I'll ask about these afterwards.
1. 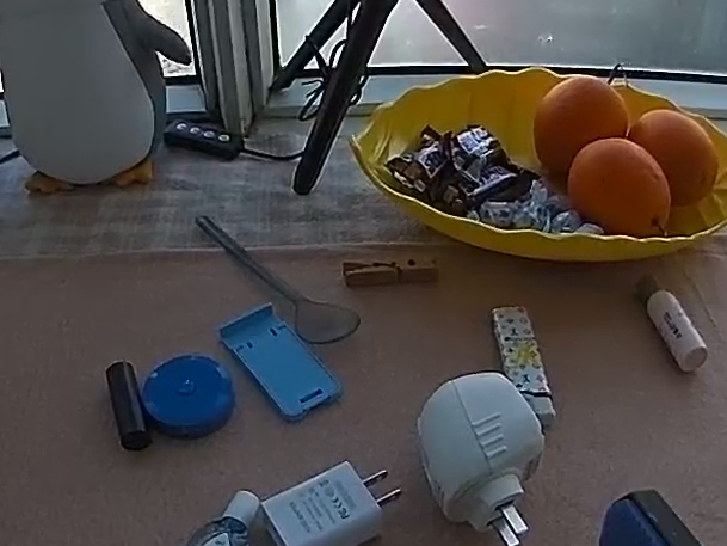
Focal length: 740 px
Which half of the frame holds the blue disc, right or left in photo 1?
left
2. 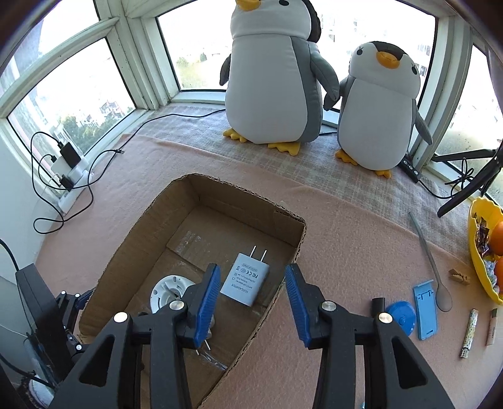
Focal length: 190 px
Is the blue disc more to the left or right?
right
